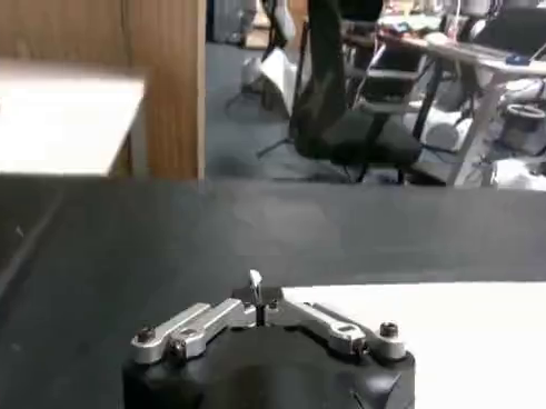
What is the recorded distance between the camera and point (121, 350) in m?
0.246

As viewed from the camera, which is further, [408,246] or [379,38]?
[379,38]

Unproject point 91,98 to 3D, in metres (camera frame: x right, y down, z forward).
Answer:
(-0.362, -0.212, 0.699)

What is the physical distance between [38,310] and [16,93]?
0.606 meters

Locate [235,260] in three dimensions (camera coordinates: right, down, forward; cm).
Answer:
(-3.6, 5.2, 33.9)

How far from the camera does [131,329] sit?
26.1 cm

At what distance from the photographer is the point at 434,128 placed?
8.735 ft

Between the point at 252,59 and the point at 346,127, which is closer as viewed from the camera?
the point at 346,127

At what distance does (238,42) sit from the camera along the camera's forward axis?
5.572 m

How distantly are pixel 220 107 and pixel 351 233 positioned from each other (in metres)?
3.056

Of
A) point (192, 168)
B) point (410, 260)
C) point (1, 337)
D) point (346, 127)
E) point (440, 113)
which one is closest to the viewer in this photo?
point (1, 337)

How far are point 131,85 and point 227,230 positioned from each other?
581 mm

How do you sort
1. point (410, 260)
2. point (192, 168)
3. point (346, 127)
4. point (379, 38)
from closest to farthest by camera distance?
point (410, 260), point (192, 168), point (346, 127), point (379, 38)

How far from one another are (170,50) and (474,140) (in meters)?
1.419

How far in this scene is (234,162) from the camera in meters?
2.374

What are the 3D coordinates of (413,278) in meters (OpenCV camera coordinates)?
(0.128, 0.068, 0.350)

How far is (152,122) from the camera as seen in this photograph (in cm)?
100.7

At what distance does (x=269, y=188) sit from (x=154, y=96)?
665 millimetres

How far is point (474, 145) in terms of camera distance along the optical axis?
1728 mm

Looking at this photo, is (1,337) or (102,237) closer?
(1,337)

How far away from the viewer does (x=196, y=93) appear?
2.784 ft

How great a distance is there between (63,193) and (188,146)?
0.573m

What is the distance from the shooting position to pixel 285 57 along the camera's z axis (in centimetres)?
330.2
